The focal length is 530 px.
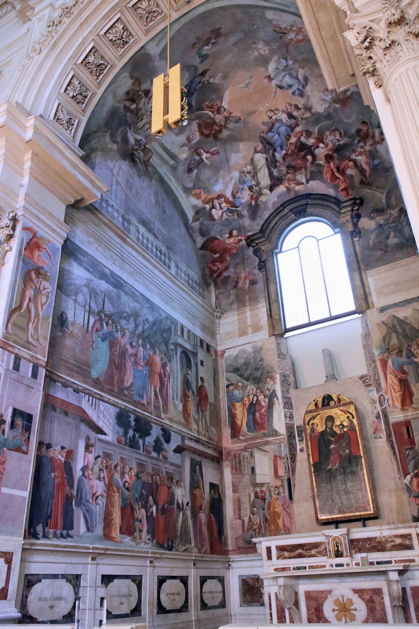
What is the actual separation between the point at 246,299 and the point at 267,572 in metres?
7.07

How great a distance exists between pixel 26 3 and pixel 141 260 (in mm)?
5726

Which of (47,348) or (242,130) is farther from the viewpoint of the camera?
(242,130)

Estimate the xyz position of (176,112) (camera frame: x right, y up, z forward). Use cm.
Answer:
(-37, 224, 596)

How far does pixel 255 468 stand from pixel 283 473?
0.73m

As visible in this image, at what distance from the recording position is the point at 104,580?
8.42 meters

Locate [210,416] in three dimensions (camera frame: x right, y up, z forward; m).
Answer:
(0.02, -2.52, 13.31)

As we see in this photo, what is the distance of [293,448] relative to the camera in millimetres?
12375

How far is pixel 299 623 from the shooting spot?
23.5 ft

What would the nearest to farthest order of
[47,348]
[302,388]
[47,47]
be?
[47,348] → [47,47] → [302,388]

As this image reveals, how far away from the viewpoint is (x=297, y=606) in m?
9.70

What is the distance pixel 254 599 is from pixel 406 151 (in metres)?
10.3

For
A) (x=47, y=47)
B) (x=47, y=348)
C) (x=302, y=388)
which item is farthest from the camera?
(x=302, y=388)

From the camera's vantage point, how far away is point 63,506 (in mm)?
8125

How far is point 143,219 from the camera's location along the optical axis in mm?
12906

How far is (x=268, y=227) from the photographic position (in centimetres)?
1501

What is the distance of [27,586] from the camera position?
7.10m

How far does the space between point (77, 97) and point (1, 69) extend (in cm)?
179

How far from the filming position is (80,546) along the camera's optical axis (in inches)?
317

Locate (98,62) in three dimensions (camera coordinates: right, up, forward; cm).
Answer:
(-224, 506, 1076)

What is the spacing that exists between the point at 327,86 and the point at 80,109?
5.85 meters

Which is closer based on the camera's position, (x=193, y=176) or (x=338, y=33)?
(x=338, y=33)
